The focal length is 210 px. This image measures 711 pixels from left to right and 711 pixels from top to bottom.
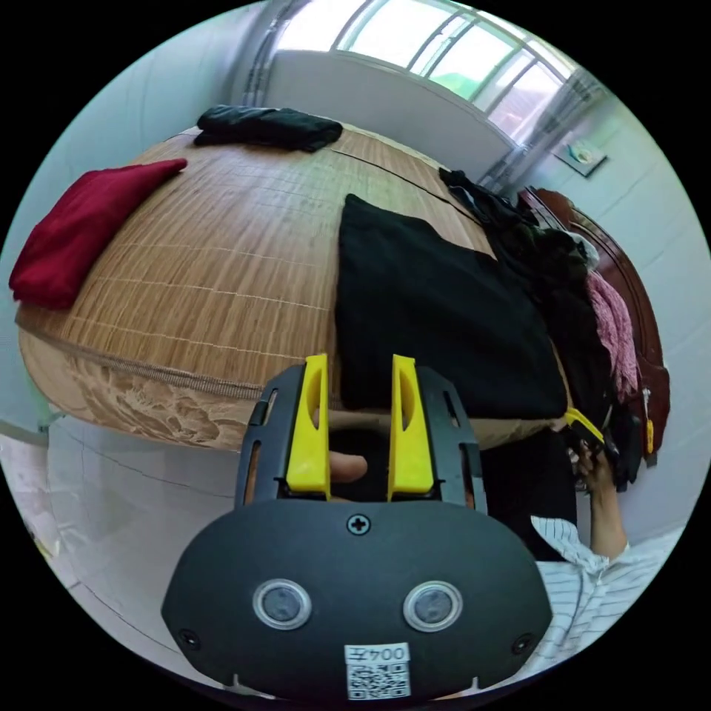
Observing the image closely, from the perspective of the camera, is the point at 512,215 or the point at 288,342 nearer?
the point at 288,342

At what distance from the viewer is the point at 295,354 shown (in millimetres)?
266

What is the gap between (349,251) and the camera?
36.2 cm

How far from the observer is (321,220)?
0.388 m

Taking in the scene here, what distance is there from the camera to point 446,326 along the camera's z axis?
14.61 inches

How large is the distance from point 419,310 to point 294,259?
9.37 inches

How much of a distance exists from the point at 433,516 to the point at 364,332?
0.269m

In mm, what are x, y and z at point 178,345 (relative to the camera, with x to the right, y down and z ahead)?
(-238, -23, 210)

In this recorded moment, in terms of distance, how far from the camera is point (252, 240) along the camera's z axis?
0.307 metres

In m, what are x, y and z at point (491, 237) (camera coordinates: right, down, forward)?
(0.626, -0.604, 0.778)

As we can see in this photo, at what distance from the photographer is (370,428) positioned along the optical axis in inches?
11.46

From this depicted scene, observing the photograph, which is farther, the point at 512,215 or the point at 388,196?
the point at 512,215

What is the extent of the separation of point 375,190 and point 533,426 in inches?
34.43

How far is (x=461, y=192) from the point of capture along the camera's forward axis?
81.4 centimetres

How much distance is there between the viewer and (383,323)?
0.320 m

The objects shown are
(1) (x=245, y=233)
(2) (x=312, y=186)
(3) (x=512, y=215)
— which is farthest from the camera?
(3) (x=512, y=215)

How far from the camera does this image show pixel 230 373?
227 millimetres

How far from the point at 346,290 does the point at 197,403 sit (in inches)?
10.68

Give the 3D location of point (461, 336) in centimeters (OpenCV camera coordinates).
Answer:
(19.6, -5.2, 37.8)

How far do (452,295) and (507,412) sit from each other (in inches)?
10.88

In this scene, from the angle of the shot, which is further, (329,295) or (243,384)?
(329,295)

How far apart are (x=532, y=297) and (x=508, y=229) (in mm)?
395

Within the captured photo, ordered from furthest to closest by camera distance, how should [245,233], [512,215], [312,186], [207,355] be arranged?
1. [512,215]
2. [312,186]
3. [245,233]
4. [207,355]
